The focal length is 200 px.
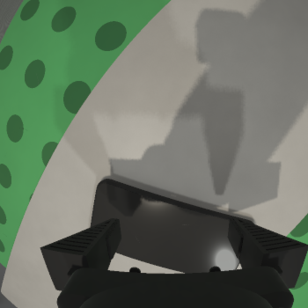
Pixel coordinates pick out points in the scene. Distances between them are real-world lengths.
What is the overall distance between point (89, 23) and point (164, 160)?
0.459 ft

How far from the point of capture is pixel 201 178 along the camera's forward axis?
15.7 centimetres

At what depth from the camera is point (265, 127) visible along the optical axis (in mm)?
143

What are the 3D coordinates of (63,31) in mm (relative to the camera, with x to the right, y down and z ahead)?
(-89, -115, 156)

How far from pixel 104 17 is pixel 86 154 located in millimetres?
121

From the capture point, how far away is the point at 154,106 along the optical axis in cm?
15.4

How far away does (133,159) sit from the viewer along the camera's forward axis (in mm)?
163

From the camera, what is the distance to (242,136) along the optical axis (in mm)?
147

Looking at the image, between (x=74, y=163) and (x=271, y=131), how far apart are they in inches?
6.62

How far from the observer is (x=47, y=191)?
182 millimetres

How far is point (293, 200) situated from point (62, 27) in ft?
0.875

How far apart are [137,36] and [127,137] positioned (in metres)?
0.083

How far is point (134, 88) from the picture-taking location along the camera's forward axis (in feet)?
0.504

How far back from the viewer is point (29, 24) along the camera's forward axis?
160 mm

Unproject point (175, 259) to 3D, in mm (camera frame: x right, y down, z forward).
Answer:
(17, 93, 164)

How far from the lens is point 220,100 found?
5.71 inches

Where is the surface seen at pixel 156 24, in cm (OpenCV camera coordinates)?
(-0.1, -10.5, 14.2)
